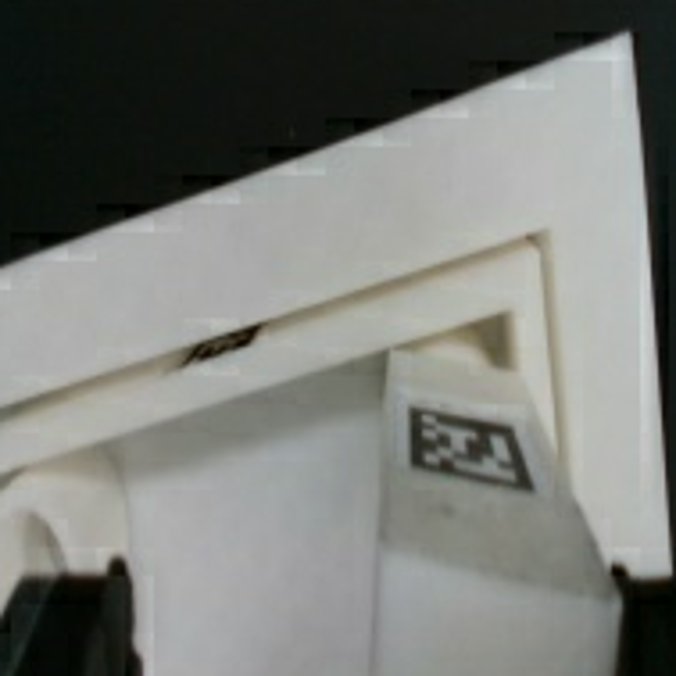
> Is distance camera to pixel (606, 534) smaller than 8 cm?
No.
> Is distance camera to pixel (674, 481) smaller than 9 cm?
No.
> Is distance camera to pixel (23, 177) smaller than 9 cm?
No.
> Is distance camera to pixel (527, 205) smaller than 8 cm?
No.
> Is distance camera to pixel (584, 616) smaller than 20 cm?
Yes.
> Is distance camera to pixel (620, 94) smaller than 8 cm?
No.
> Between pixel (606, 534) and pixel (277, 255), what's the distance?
~8.5 cm.
